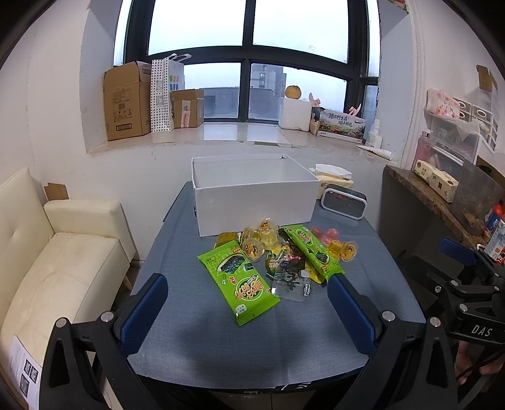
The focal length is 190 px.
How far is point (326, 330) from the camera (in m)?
0.25
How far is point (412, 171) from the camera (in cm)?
69.1
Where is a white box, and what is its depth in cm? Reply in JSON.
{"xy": [239, 191], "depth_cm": 38.1}
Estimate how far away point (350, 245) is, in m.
0.37
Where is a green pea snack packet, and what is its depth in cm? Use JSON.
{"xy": [242, 286], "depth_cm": 30.1}
